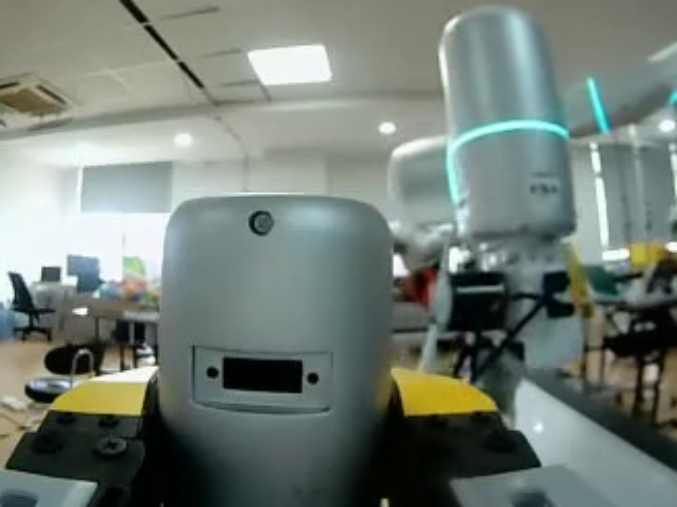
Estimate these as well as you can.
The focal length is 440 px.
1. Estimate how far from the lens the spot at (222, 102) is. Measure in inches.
Approximately 155.5 inches.
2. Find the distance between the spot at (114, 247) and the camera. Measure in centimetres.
Approximately 497.6 centimetres.
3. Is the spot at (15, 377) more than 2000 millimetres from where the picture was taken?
Yep.
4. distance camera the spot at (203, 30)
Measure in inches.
Approximately 104.3 inches.
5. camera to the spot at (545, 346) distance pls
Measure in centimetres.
Approximately 27.2 centimetres.
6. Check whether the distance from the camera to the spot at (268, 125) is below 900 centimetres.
Yep.
